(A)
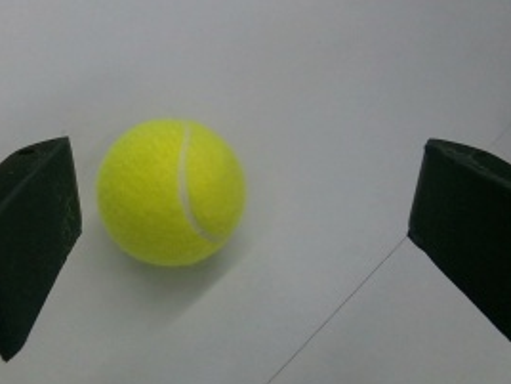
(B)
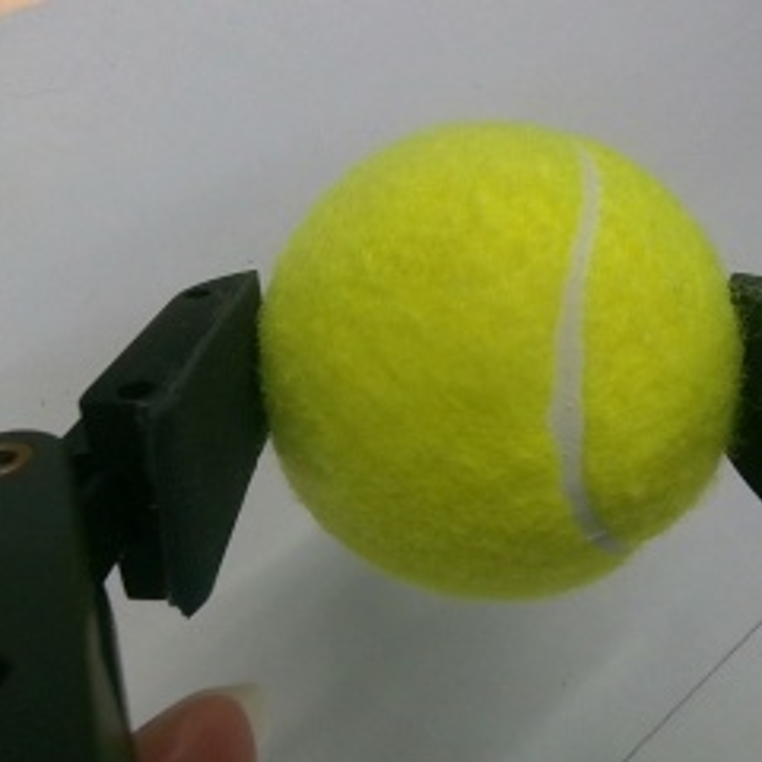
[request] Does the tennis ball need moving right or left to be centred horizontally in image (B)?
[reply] Left
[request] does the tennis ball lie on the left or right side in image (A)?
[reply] Left
